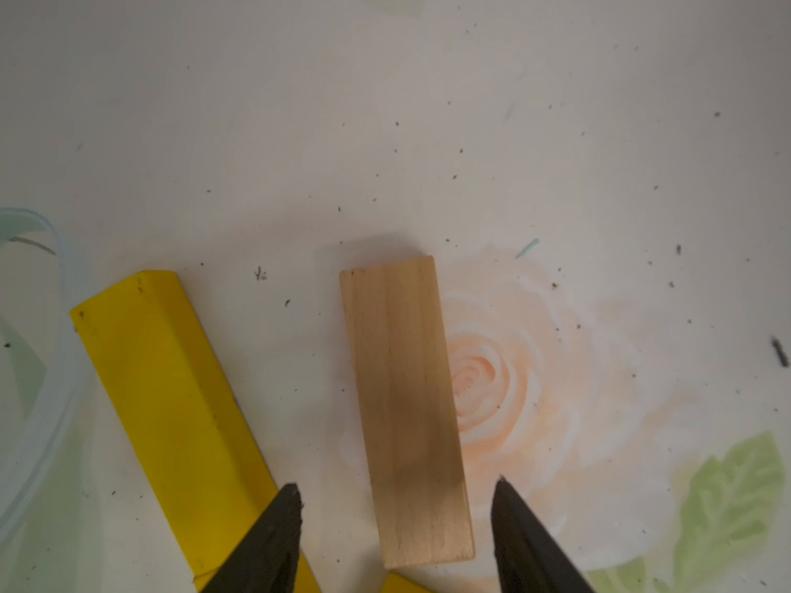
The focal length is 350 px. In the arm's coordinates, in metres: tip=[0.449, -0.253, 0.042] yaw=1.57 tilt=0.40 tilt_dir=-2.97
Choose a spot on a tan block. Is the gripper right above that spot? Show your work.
Tan block: pixel (407, 408)
Spot straight below the gripper: (403, 476)
Offset right in the picture ≈ 0.001 m
Offset up in the picture ≈ 0.021 m
Picture right, in the arm's axes = (cos(yaw), sin(yaw)) = (cos(1.57), sin(1.57)) = (0.001, 1.000)
Picture up, in the arm's axes = (-sin(yaw), cos(yaw)) = (-1.000, 0.001)
Move = offset right · picture right + offset up · picture up = 0.001 · (0.001, 1.000) + 0.021 · (-1.000, 0.001) = (-0.021, 0.001) m
Goal = tip + move = (0.449, -0.253) + (-0.021, 0.001) = (0.428, -0.252) m
Length of the move = √((-0.021)² + 0.001²) = 0.021 m
Lined up (within 0.02 m)? 0.021 ≥ 0.02, so no
